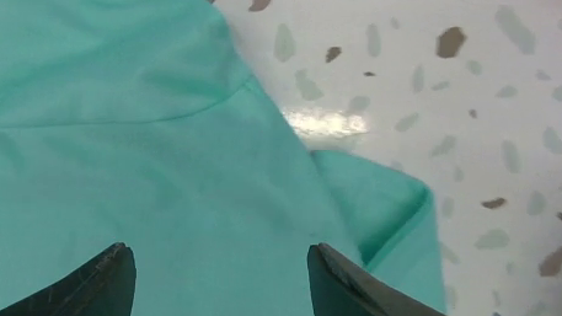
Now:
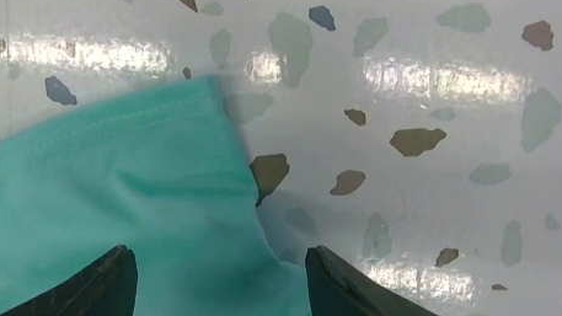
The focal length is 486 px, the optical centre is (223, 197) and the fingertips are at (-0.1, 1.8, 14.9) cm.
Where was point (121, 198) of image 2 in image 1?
[89, 21]
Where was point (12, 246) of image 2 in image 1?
out of view
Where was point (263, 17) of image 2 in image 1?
out of view
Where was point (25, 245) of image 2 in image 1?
out of view
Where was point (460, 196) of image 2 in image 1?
[336, 7]
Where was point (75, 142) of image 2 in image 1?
out of view
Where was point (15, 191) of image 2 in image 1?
out of view
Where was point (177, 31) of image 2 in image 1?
out of view
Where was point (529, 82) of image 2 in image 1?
out of view
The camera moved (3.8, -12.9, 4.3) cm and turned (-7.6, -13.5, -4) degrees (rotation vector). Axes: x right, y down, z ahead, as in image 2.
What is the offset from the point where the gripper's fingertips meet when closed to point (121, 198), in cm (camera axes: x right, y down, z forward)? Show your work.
Same point in image 1: (89, 21)
Lens distortion: small
With the camera's turn undone = (89, 21) rotated by (7.6, 13.5, 4) degrees = (218, -54)
Parallax in y = -54 - 198 = -252 px
Pixels from centre = -54 - 197 = -251 px
Depth = (focal length * move down - pixels from centre * move ahead) / parallax = (486 * (-12.9) - (-251) * 4.3) / (-252) = (-6269.4 - (-1079.3)) / (-252) = -5190.1 / (-252) = 20.6 cm
Right of the camera = (x - centre x) * depth / focal length = (121 - 223) * 20.6 / 486 = -4.3 cm
Down from the camera = (y - centre y) * depth / focal length = (198 - 197) * 20.6 / 486 = 0.0 cm
Offset = (right, down, depth) - fingertips = (-4.3, 0.0, 20.6) - (-0.1, 1.8, 14.9) = (-4.2, -1.8, 5.7) cm
Between the fingers? no
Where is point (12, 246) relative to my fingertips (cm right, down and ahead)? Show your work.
Same point in image 1: out of view, so can't triangulate
Estimated depth ≈ 21.3 cm
Right of the camera = (x - centre x) * depth / focal length = (12 - 223) * 21.3 / 486 = -9.2 cm
Down from the camera = (y - centre y) * depth / focal length = (246 - 197) * 21.3 / 486 = 2.1 cm
Offset = (right, down, depth) - fingertips = (-9.2, 2.1, 21.3) - (-0.1, 1.8, 14.9) = (-9.1, 0.3, 6.4) cm
Between the fingers? no
